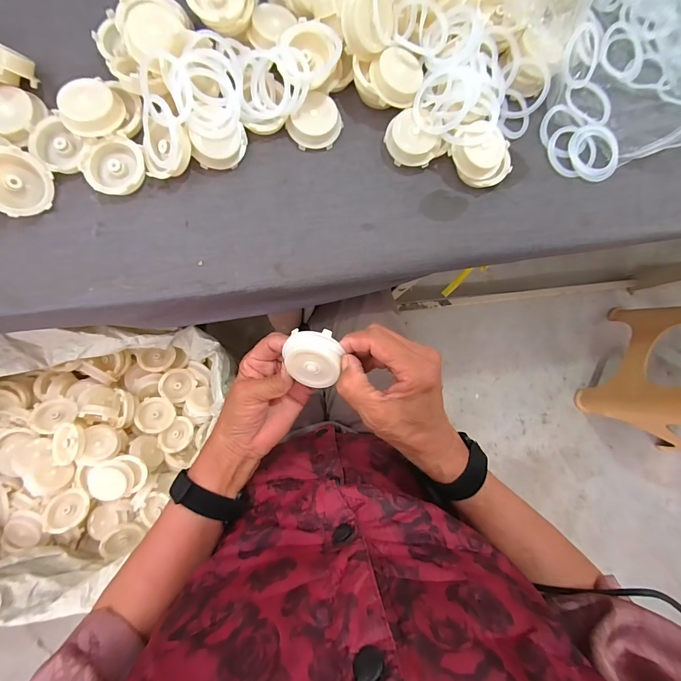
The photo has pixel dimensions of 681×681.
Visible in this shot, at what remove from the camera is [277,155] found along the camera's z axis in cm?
37.8

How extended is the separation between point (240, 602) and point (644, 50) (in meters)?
0.69

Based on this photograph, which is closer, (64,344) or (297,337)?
(297,337)

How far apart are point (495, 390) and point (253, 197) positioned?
0.98 m

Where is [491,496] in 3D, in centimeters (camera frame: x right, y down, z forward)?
(13.0, 13.5, 30.7)

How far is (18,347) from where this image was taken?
493mm

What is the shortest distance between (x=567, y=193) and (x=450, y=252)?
158mm

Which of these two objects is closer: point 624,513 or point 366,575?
point 366,575

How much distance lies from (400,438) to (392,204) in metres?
0.25

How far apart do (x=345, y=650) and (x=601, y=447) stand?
1257 mm

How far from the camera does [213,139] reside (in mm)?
347

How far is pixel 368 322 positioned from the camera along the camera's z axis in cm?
47.4

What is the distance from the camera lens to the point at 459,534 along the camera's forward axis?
11.12 inches

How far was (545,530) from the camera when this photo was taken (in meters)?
0.32

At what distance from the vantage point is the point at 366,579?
0.21m

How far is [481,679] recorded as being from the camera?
6.62 inches

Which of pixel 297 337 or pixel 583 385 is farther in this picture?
pixel 583 385

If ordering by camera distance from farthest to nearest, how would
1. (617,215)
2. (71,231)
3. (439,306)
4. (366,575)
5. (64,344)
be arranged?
(439,306) > (64,344) > (617,215) > (71,231) > (366,575)

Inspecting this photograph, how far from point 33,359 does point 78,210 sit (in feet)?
0.89

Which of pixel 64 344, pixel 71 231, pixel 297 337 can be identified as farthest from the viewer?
pixel 64 344

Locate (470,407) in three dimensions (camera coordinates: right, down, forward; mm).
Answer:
(399, 205, 1092)

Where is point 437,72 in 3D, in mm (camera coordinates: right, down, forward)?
(96, -265, 351)

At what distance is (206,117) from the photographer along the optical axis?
34.2 centimetres
